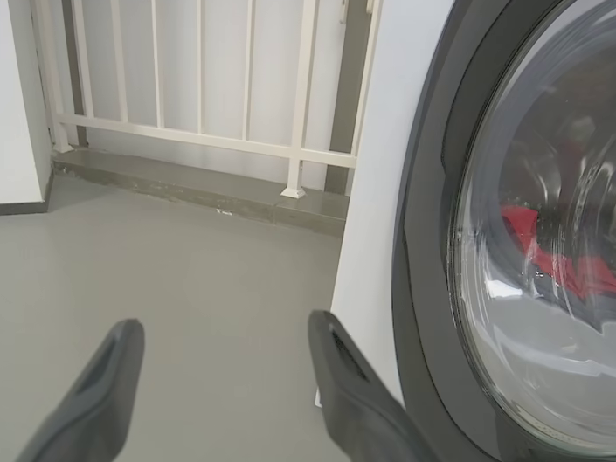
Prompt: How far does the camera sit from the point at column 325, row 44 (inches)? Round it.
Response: 48 in.

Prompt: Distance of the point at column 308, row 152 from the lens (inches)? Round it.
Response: 53 in.

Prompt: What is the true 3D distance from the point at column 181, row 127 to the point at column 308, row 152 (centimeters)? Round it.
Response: 47 cm.

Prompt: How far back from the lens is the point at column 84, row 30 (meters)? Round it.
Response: 1.41 m.

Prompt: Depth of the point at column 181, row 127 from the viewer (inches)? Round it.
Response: 57 in.

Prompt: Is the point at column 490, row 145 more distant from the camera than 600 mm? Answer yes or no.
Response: No.

